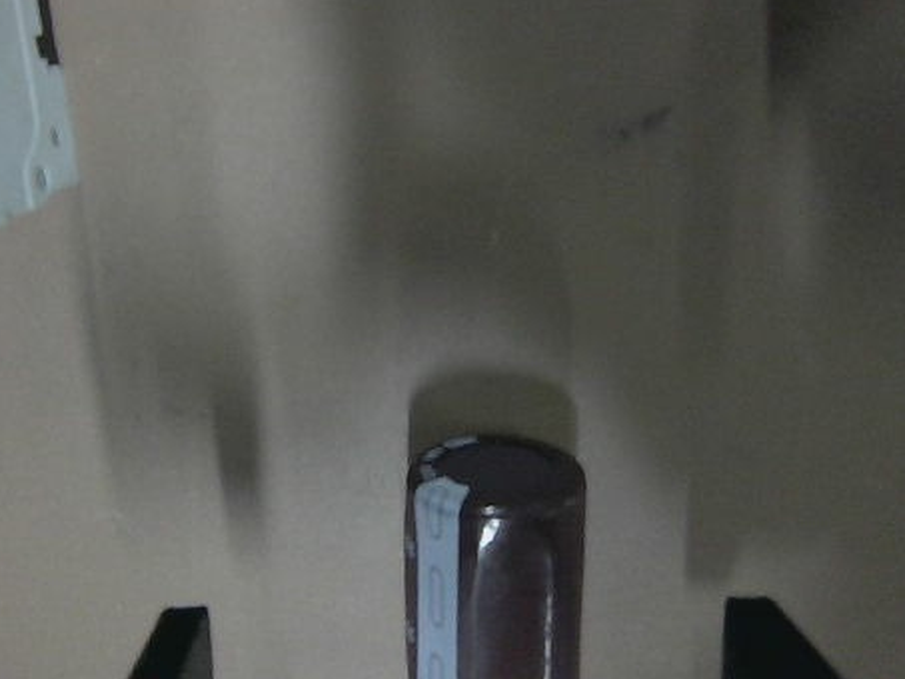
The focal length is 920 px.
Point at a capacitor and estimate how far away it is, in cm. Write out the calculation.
Location: (496, 506)
Opposite edges: (406, 606), (580, 606)
Span in the image = 580 - 406 = 174 px
Actual span ≈ 2.9 cm
Depth = focal length · actual span / span in the image = 920 · 2.9 / 174 = 15.3 cm
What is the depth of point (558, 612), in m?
0.150
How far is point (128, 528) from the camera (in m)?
0.182
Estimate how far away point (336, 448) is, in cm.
17.2
